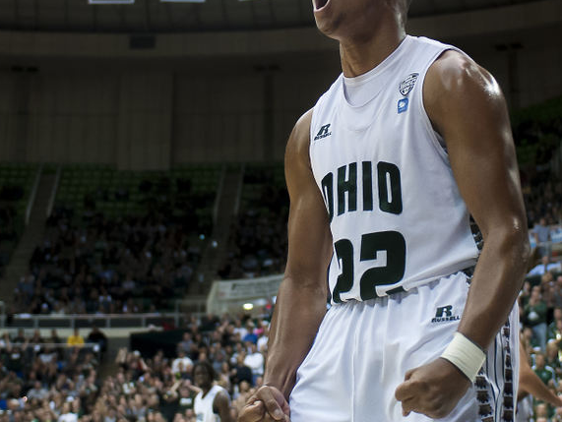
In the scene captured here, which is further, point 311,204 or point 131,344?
point 131,344

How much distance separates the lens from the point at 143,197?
32688 mm

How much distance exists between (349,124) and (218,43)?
1140 inches

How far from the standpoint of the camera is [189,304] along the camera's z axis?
26.1 meters

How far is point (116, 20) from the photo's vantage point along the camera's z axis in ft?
102

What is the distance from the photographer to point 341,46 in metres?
3.13

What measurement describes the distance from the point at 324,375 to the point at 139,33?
2969 cm

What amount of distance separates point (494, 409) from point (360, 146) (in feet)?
2.75

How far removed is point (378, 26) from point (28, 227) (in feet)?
99.1

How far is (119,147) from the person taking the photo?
33.8 metres

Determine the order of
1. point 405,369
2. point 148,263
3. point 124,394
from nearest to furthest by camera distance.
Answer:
point 405,369 < point 124,394 < point 148,263

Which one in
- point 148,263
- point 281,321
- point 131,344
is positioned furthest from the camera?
point 148,263

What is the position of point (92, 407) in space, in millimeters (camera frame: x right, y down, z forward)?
(-3735, 3889, 19664)

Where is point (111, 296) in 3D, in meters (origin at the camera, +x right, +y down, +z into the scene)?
(-4.86, 2.46, 28.45)

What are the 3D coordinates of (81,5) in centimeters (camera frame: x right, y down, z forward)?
(-623, -642, 3057)

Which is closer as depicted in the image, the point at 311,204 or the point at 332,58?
the point at 311,204

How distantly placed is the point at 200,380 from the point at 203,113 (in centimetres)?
2526

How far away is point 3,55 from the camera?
31.8 m

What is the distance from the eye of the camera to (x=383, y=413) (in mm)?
2564

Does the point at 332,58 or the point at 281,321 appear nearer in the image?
the point at 281,321

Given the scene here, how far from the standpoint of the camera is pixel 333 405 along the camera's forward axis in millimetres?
2691

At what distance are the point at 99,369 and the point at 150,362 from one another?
2.90m

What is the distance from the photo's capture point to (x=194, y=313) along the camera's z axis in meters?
25.6
